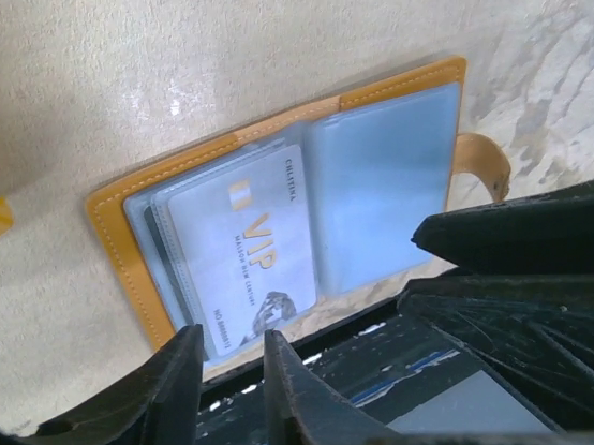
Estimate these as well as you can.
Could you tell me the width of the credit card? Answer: Maybe 5.4 cm.
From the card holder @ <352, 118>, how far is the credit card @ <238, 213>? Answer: About 5.7 cm apart.
